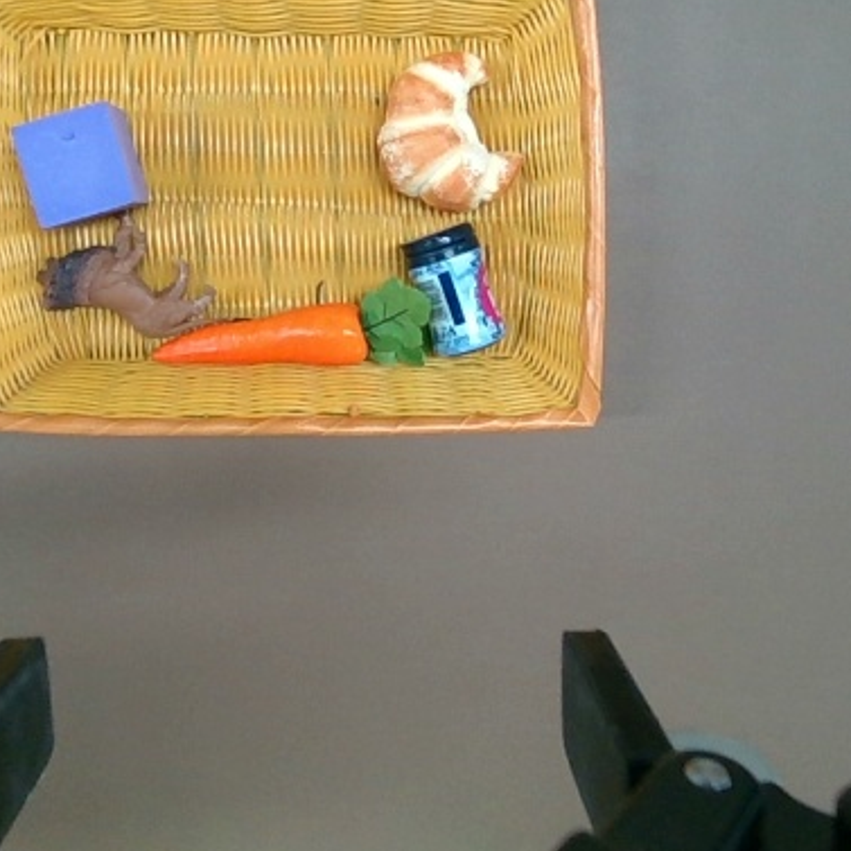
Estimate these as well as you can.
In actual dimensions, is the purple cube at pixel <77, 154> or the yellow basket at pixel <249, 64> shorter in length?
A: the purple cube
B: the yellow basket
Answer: A
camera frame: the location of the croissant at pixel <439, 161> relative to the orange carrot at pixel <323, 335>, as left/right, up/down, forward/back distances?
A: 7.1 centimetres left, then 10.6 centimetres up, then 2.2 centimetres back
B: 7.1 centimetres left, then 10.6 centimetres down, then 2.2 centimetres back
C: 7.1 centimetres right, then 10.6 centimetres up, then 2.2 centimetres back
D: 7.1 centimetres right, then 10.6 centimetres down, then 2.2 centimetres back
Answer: C
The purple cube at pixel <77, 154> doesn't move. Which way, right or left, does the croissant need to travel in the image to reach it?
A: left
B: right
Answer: A
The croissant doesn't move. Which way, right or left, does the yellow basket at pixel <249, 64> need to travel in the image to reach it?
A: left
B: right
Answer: B
